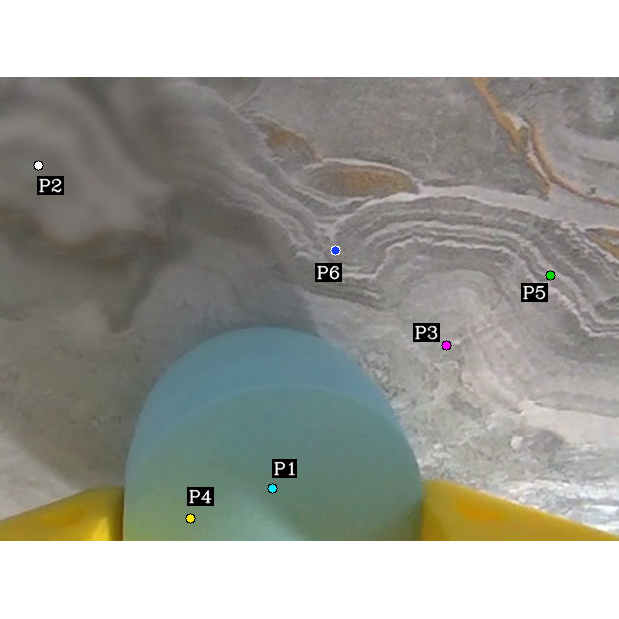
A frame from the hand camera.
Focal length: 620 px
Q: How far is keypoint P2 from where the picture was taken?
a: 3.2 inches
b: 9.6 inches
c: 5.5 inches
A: a
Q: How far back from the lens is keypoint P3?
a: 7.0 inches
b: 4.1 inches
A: b
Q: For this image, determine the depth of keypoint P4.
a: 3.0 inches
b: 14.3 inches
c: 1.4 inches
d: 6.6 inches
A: a
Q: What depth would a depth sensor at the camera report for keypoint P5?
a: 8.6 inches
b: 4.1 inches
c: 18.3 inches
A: b
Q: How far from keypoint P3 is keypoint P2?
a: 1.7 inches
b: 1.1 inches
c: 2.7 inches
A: c
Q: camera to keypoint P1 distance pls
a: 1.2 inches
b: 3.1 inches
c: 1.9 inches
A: b
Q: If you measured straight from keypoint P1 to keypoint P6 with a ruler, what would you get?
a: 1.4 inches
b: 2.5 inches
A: a
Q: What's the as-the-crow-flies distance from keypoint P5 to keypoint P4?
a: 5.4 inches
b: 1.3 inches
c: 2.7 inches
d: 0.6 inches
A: c
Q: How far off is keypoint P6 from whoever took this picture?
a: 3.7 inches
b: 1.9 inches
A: a
